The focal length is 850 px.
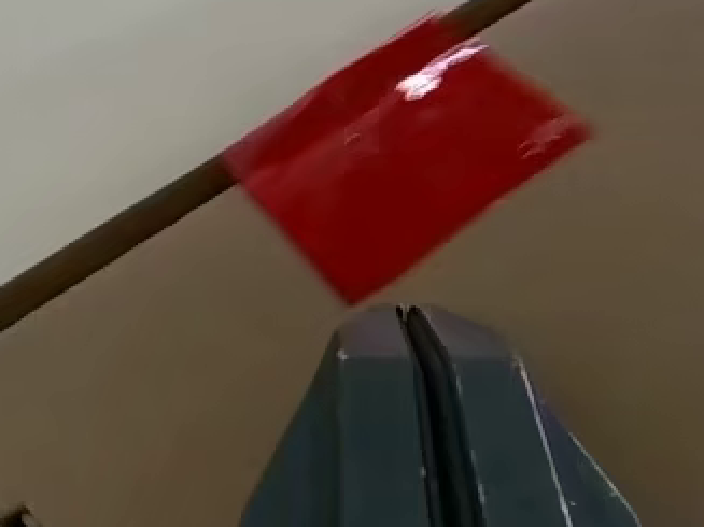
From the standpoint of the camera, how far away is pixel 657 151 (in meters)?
0.12

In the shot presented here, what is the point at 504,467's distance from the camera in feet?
0.21

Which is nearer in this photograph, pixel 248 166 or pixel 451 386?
pixel 451 386

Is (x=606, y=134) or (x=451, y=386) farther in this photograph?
(x=606, y=134)

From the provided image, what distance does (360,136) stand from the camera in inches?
4.99

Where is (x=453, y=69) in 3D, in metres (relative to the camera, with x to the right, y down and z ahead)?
(0.016, -0.030, 0.132)

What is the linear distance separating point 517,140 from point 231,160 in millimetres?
43

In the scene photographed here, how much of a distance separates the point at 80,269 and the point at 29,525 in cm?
4.3

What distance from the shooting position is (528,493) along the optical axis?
0.06 metres

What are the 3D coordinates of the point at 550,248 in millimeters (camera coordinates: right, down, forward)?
(27, -2, 113)

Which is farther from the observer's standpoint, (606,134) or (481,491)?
(606,134)

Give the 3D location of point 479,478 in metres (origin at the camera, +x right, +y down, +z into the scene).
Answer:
(0.010, 0.016, 0.063)

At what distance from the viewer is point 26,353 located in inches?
4.50

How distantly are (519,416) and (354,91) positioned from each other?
0.08 m

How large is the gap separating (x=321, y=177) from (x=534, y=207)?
3.1cm

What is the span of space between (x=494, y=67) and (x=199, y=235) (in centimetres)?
5.2

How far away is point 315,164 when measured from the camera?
12.6 cm

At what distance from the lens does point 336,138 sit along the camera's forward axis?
12.8 centimetres

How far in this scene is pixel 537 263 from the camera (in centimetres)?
11.2

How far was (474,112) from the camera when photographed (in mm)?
126

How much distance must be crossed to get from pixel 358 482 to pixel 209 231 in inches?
2.68
